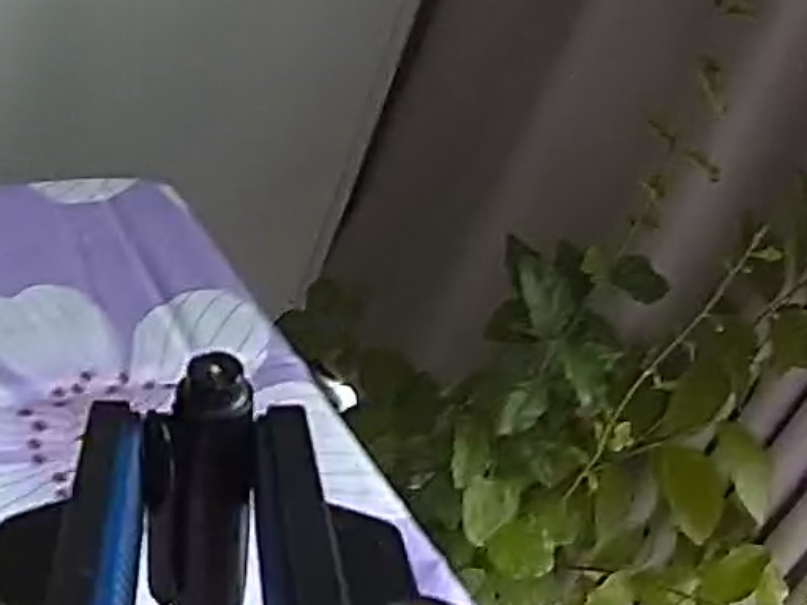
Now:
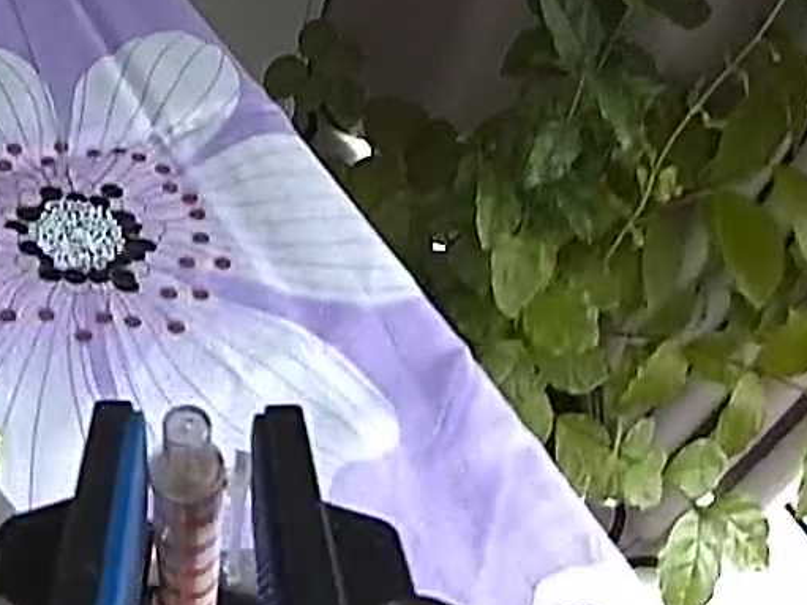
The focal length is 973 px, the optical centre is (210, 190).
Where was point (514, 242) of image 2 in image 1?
[484, 483]
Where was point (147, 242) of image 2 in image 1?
hidden
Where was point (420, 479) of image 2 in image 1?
out of view
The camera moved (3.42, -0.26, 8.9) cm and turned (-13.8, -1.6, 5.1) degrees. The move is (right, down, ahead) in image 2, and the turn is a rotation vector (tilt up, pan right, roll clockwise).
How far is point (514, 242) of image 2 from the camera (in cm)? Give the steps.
In image 1: (484, 483)
Lens distortion: too large to triangulate
Depth by eye ≈ 51.2 cm
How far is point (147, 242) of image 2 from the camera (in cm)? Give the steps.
In image 1: hidden, so can't triangulate
Depth by eye ≈ 35.8 cm
